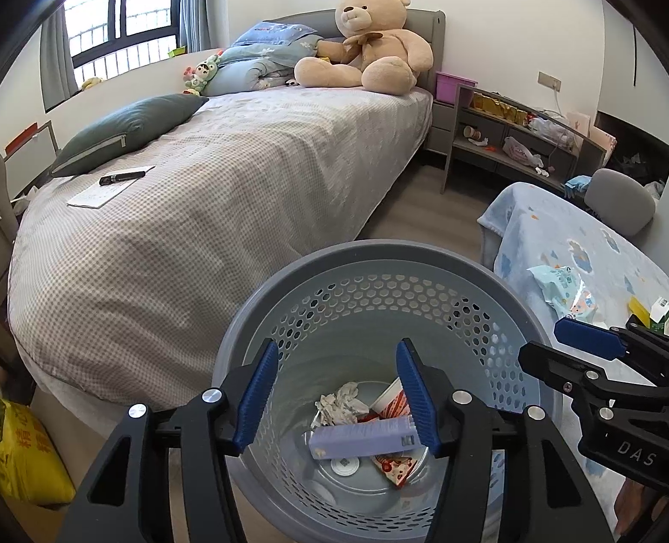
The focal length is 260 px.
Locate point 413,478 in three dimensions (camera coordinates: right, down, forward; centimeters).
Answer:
(10.8, 28.2, 26.5)

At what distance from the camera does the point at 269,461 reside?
0.15m

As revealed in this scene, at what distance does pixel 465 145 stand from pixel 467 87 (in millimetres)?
298

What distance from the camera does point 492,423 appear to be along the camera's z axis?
5.8 centimetres

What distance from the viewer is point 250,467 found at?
0.12 meters

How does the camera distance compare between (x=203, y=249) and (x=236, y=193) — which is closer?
(x=203, y=249)

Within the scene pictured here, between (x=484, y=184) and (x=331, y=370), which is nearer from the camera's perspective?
(x=331, y=370)

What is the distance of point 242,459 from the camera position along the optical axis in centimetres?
11.8

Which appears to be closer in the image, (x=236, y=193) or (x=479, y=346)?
(x=479, y=346)

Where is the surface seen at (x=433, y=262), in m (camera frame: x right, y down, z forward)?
(0.096, -0.010, 0.243)

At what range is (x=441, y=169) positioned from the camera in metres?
1.48

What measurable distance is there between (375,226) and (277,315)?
2.851 ft

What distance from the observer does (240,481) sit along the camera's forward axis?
0.11 metres

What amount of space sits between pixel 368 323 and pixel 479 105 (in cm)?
168.0

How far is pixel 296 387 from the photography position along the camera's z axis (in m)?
0.29

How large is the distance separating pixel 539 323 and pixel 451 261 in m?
0.10

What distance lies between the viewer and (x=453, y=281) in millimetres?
241

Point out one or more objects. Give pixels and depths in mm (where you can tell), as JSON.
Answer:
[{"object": "crumpled tissue wad", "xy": [339, 403], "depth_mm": 350}, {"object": "lavender carton", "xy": [363, 438], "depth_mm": 285}, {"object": "grey perforated waste basket", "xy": [486, 267]}]
